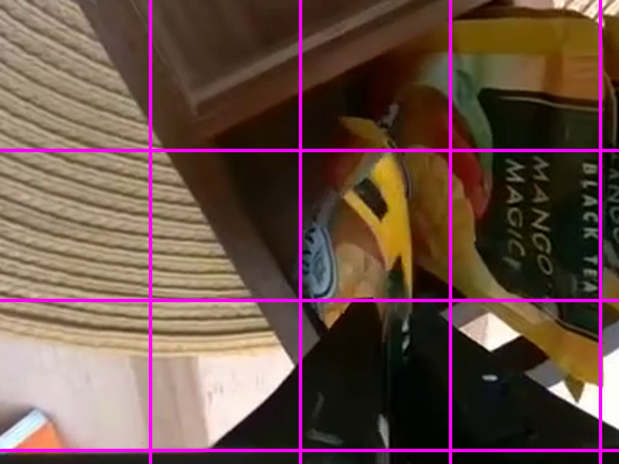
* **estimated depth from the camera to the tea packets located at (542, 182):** 10.4 cm
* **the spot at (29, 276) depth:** 17.2 cm
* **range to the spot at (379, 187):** 10.3 cm
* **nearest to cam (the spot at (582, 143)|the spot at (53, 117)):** the spot at (582, 143)
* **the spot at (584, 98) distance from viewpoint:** 9.6 cm
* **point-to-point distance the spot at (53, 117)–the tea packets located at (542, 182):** 12.0 cm
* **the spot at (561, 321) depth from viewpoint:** 10.7 cm
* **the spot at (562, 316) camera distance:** 10.7 cm
